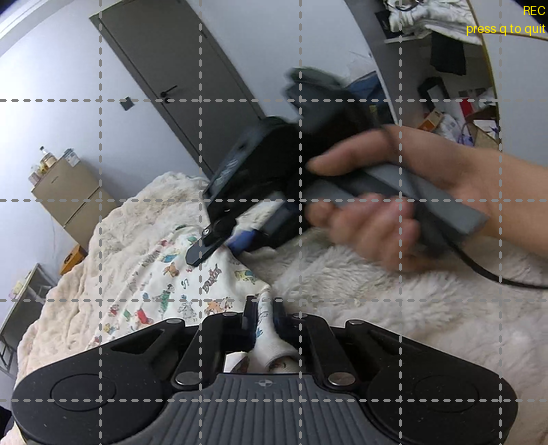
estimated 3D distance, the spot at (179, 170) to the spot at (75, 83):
1.25 meters
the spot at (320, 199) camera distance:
0.20 meters
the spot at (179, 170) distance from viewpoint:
2.06 meters
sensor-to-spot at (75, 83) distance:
1.32 meters
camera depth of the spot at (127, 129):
1.71 meters
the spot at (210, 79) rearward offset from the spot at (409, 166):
1.76 meters
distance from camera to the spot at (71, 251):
1.68 meters
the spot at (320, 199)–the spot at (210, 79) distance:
2.30 meters
